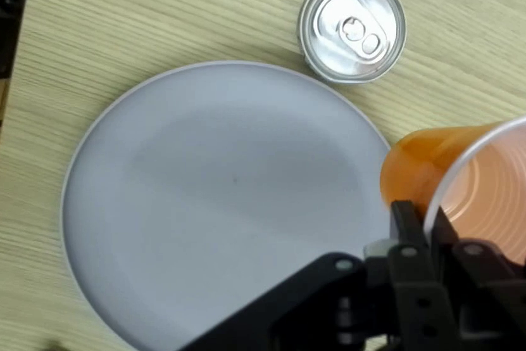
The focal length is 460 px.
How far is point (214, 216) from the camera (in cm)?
36.0
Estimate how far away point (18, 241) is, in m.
0.359
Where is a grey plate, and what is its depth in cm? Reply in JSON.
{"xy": [222, 184], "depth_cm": 35.3}
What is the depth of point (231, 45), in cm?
32.9
